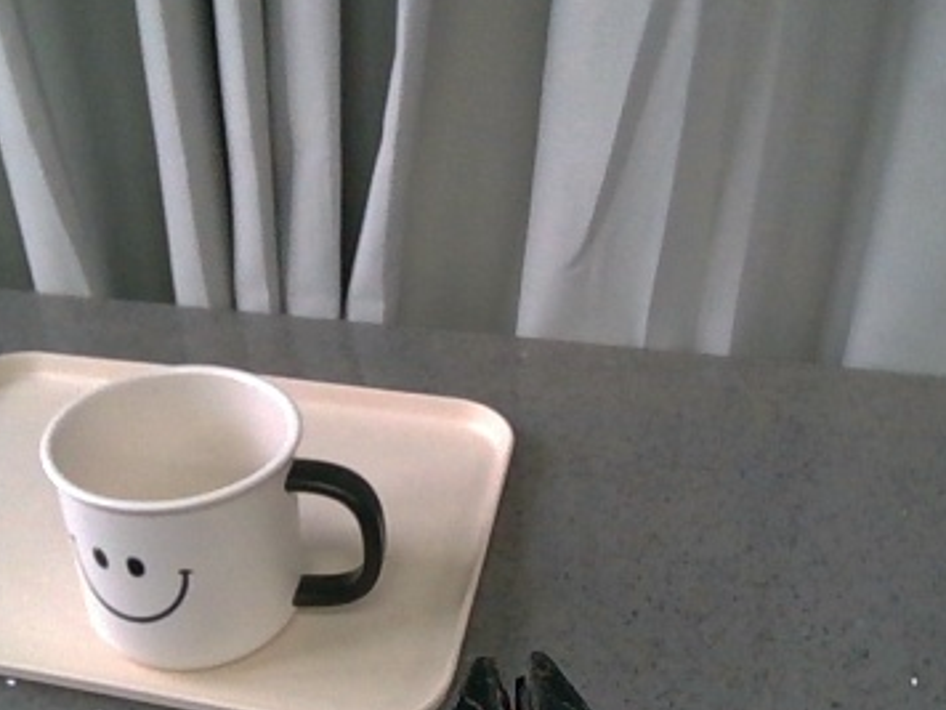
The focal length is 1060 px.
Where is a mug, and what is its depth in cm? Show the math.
Pixel: (174, 469)
Opposite edges: (175, 366), (260, 644)
Size in pixels = sqrt((260 - 175)^2 + (644 - 366)^2) = 291 px
True size ≈ 11.6 cm
Depth = focal length * true size / size in pixels = 1060 * 11.6 / 291 = 42.3 cm
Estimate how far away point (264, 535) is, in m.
0.385
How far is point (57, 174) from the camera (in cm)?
64.3
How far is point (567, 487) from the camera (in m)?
0.516
